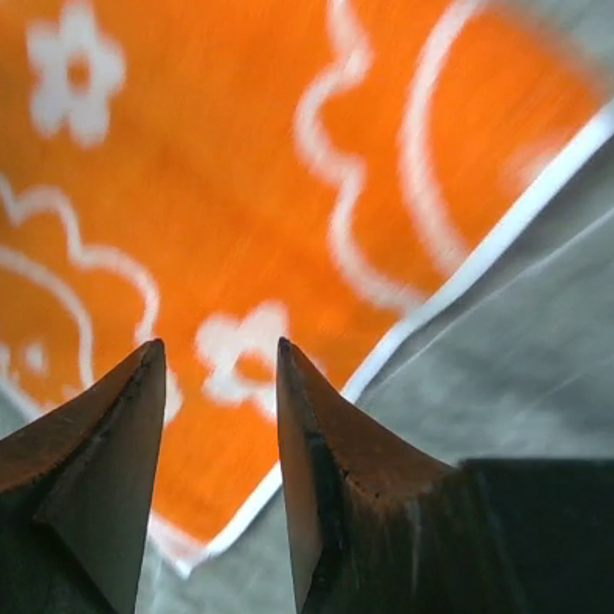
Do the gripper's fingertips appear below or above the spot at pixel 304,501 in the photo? In the photo, the gripper's fingertips are above the spot at pixel 304,501.
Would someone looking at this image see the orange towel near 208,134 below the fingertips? No.
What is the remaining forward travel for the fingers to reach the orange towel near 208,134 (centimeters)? 9.1cm in the pointing direction.
